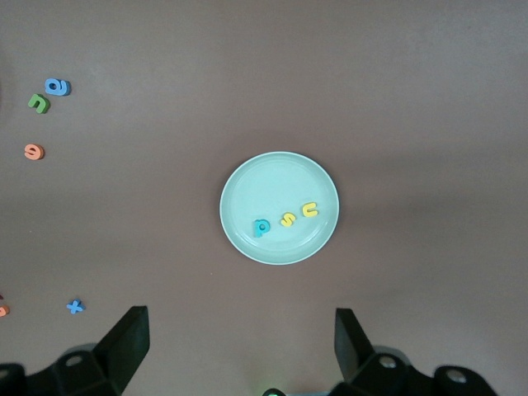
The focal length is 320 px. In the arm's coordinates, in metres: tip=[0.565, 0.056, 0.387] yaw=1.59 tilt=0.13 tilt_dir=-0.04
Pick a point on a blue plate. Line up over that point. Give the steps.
Blue plate: at (274, 185)
Where the gripper would land: (258, 178)
Error right in the image ≈ 0.026 m
Error up in the image ≈ -0.013 m
Image right, in the arm's axes = (cos(yaw), sin(yaw)) = (cos(1.59), sin(1.59)) = (-0.019, 1.000)
Image up, in the arm's axes = (-sin(yaw), cos(yaw)) = (-1.000, -0.019)
Move = error right × image right + error up × image up = 0.026 × (-0.019, 1.000) + (-0.013) × (-1.000, -0.019) = (0.013, 0.026) m
Goal = tip + move = (0.565, 0.056) + (0.013, 0.026) = (0.578, 0.082) m
Distance to move = √(0.013² + 0.026²) = 0.029 m
Already lined up (within 0.02 m)? 0.029 ≥ 0.02, so no
